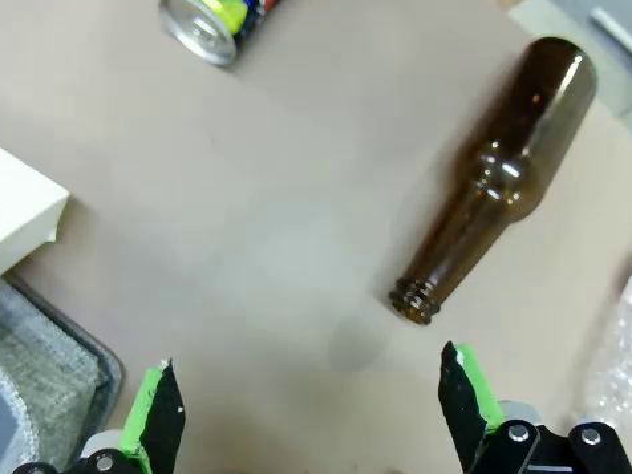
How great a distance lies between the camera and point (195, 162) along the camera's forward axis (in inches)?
9.94

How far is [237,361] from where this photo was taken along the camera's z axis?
9.54 inches

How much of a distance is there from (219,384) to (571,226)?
9.39 inches

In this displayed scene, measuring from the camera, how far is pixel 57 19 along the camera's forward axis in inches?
9.81

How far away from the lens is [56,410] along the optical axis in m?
0.154

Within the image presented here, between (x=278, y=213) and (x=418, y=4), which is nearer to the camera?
(x=278, y=213)

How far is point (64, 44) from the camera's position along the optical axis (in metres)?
0.248

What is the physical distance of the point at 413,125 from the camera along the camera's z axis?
277 mm

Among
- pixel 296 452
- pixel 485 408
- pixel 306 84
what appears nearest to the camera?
pixel 485 408

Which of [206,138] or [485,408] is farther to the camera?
[206,138]

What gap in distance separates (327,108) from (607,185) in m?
0.206

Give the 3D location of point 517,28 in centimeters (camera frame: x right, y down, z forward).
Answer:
(14.4, -14.8, 30.3)

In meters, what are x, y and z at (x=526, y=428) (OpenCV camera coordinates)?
(0.048, 0.042, 0.096)

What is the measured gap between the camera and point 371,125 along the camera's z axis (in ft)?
0.894

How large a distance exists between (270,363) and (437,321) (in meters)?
0.095

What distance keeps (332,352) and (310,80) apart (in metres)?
0.153

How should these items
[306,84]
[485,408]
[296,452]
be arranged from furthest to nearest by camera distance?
[306,84] → [296,452] → [485,408]

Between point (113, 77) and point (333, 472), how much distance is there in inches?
9.97

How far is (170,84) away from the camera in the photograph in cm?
25.6

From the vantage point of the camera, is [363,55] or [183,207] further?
[363,55]

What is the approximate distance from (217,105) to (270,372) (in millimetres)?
148

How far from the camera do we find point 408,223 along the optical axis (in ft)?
0.879

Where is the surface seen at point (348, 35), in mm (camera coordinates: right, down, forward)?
(21, -123, 278)
